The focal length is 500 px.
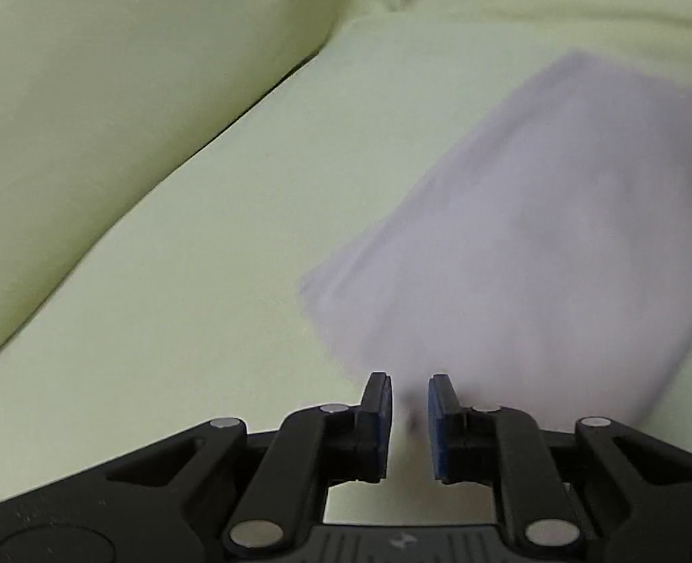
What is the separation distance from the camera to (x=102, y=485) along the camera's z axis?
0.070 metres

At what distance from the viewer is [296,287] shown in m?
0.305

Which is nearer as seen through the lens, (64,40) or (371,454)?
(371,454)

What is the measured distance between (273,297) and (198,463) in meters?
0.232

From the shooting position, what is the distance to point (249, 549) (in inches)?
2.37

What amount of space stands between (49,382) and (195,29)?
422 millimetres

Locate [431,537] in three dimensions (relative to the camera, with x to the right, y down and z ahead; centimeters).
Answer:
(1.1, 3.5, 6.1)

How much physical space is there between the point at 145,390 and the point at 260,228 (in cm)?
14.7

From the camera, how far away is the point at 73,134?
1.763ft

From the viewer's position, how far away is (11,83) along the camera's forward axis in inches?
18.76

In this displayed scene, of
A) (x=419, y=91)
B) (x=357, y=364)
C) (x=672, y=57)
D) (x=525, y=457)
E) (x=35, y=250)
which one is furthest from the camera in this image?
(x=35, y=250)

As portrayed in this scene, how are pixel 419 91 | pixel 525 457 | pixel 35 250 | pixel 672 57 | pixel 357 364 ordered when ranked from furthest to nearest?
pixel 35 250, pixel 419 91, pixel 672 57, pixel 357 364, pixel 525 457

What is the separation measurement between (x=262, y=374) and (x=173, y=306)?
13.2 centimetres

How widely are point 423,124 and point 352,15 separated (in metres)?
0.365

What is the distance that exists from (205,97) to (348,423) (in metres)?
0.563

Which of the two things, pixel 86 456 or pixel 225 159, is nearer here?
pixel 86 456

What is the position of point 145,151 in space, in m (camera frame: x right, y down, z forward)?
(-0.253, -0.158, 0.578)

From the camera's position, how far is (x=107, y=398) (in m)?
0.335

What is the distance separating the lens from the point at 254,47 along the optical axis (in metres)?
0.575

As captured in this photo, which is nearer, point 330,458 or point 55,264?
point 330,458

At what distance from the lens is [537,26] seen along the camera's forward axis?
42.9 centimetres

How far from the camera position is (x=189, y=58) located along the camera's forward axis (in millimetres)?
549

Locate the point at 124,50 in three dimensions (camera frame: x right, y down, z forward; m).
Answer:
(-0.276, -0.273, 0.520)
